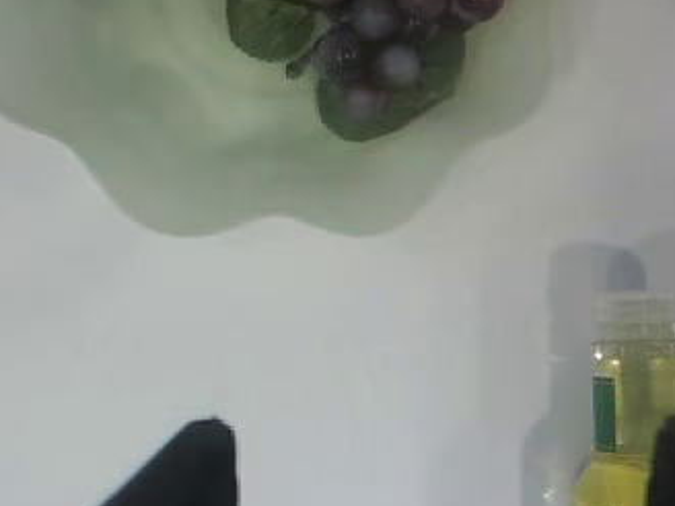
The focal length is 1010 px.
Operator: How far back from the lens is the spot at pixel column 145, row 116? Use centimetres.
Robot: 38.4 cm
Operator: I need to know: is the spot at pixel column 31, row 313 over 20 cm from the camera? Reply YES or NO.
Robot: YES
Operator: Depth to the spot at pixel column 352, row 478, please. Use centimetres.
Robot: 39.6 cm
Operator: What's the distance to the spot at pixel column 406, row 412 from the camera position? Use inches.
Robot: 15.7 in
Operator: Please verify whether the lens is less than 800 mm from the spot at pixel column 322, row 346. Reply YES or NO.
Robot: YES
